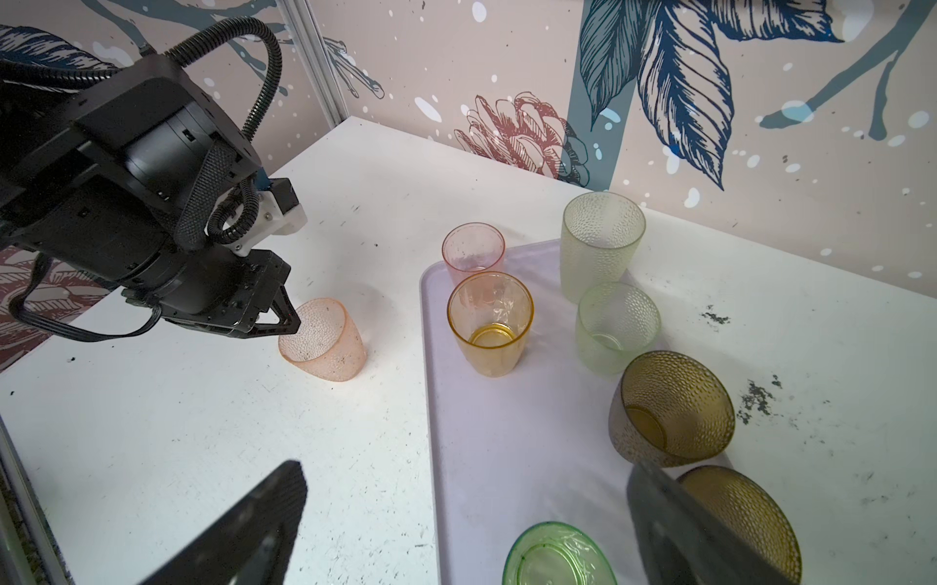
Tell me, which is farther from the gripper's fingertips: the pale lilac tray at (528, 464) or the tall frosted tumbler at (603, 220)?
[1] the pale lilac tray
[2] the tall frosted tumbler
[2]
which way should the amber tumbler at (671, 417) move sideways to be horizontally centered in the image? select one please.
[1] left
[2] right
[1]
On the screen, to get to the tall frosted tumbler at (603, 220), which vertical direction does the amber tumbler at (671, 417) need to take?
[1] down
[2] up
[2]
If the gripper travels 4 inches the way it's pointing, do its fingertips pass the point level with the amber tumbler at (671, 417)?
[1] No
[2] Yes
[1]
